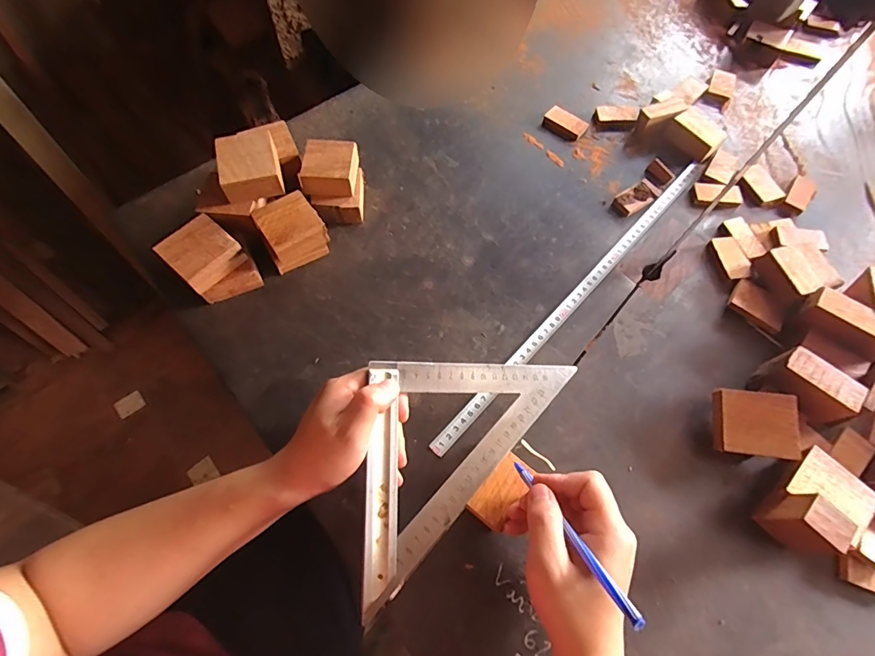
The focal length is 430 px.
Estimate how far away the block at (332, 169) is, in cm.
47.8
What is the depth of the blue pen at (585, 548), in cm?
29.7
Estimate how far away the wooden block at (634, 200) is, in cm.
52.3
